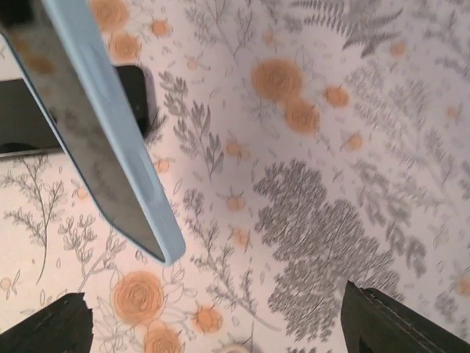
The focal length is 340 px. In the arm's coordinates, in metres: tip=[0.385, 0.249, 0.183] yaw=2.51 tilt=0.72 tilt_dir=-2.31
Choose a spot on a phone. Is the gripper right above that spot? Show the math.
Phone: pixel (12, 132)
Where the gripper would land: (205, 293)
Error right in the image ≈ -0.160 m
Error up in the image ≈ 0.128 m
Image right, in the arm's axes = (cos(yaw), sin(yaw)) = (cos(2.51), sin(2.51)) = (-0.807, 0.590)
Image up, in the arm's axes = (-sin(yaw), cos(yaw)) = (-0.590, -0.807)
Move = error right * image right + error up * image up = -0.160 * (-0.807, 0.590) + 0.128 * (-0.590, -0.807) = (0.054, -0.198) m
Target = tip + move = (0.385, 0.249) + (0.054, -0.198) = (0.439, 0.051) m
Distance to move = sqrt(0.054^2 + (-0.198)^2) = 0.205 m
Lined up (within 0.02 m)? 0.205 >= 0.02, so no
